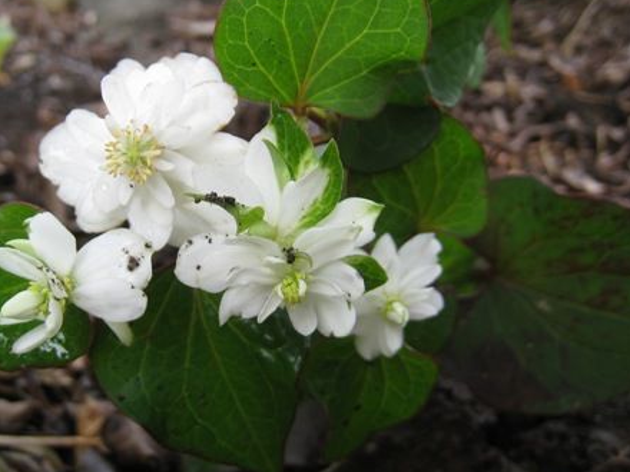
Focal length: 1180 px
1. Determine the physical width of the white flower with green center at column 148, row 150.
0.034 m
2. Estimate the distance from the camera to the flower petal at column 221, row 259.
0.195 m
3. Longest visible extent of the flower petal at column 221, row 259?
0.017 m
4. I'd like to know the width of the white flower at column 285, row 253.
0.034 m
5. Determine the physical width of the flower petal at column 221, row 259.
0.009 m
